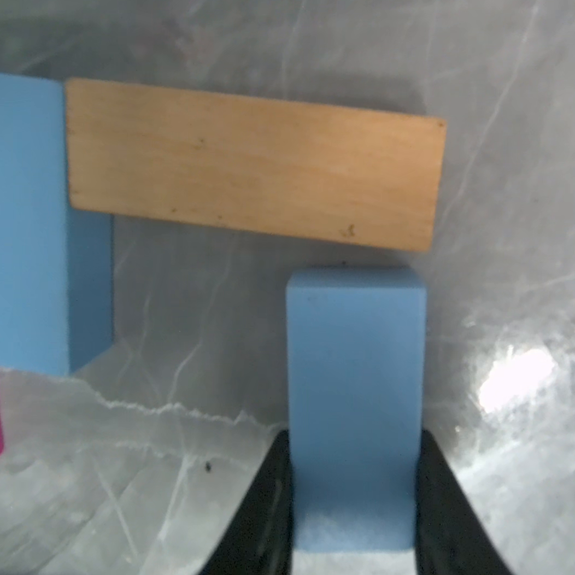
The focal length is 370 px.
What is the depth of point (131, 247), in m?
0.094
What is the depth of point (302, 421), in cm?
7.8
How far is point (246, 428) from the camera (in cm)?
10.0
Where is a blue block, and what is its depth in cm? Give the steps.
Location: (27, 248)
Edges: (12, 75), (39, 372)
Size in pixels = sqrt((39 - 12)**2 + (372 - 75)**2) = 298 px
Physical size ~ 6.0 cm
Distance = focal length * physical size / size in pixels = 370 * 6.0 / 298 = 7.4 cm
